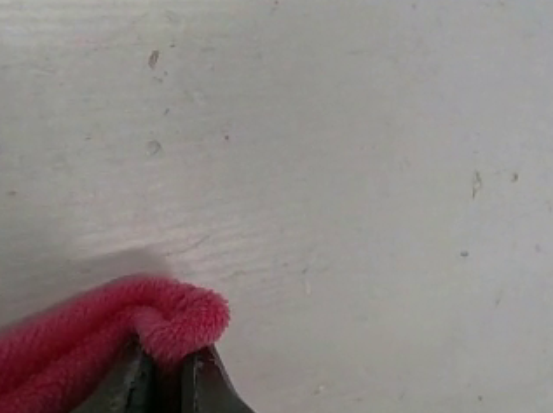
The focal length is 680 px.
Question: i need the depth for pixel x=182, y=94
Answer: That's 6 inches.

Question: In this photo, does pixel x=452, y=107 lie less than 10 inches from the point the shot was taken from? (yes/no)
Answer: yes

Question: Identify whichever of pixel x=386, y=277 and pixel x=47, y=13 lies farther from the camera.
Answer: Farther: pixel x=386, y=277

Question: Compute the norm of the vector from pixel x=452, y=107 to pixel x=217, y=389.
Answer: 4 inches

